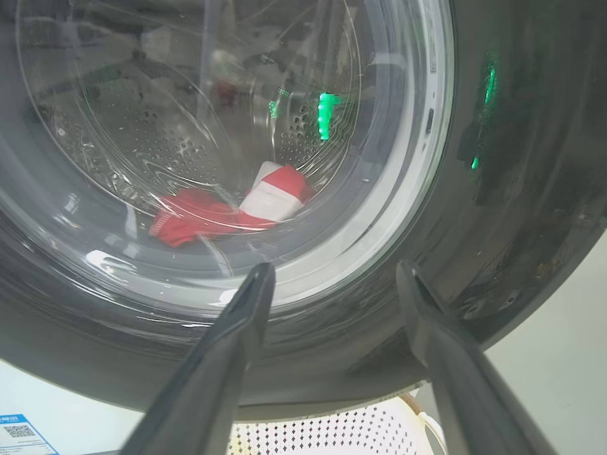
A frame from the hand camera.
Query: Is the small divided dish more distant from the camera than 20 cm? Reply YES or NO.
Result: No small divided dish visible
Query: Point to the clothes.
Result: 215,213
